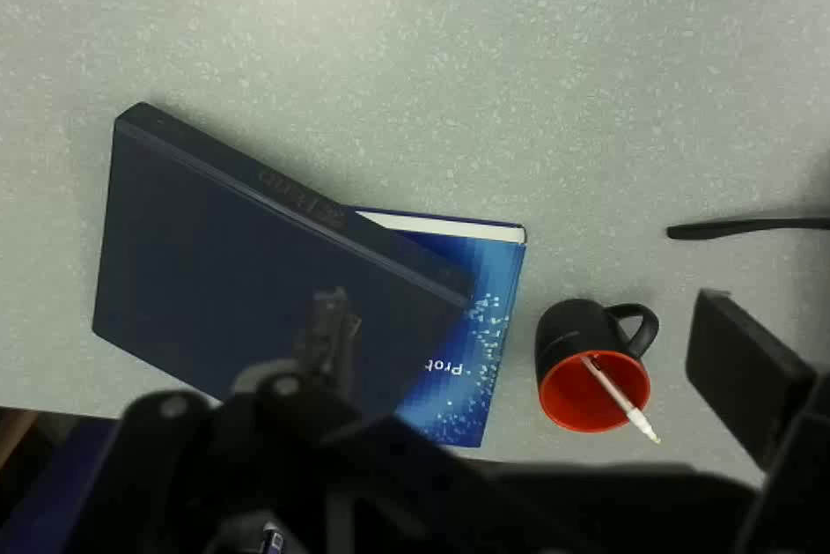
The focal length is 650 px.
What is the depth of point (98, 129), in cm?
53.8
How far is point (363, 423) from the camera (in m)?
0.098
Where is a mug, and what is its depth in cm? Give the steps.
Pixel: (579, 330)
Edge pixels: (588, 431), (599, 305)
Size in the image = √((599 − 588)² + (431 − 305)²) = 126 px
True size ≈ 10.9 cm
Depth = focal length × true size / size in the image = 650 × 10.9 / 126 = 56.2 cm
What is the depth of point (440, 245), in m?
0.532
